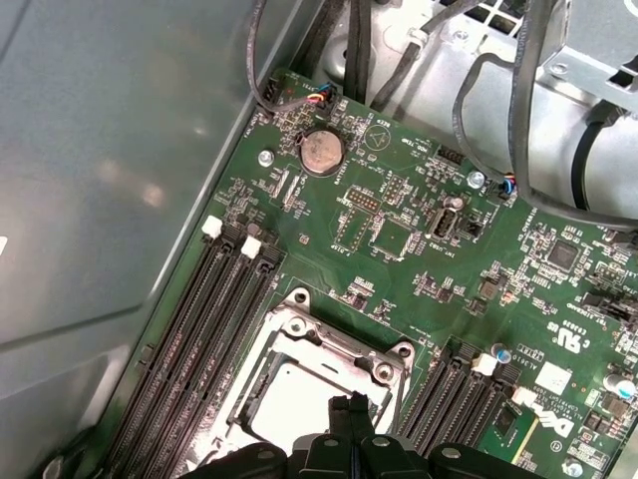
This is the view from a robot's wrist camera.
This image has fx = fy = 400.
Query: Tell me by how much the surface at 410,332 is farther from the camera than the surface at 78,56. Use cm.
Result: 9.8 cm
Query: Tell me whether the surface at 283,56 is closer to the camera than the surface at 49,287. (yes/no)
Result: no
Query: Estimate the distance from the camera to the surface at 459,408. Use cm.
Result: 18.2 cm
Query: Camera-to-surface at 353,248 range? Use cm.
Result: 19.0 cm
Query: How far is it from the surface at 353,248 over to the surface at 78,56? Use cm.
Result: 13.2 cm
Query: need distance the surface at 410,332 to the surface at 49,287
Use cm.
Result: 14.6 cm
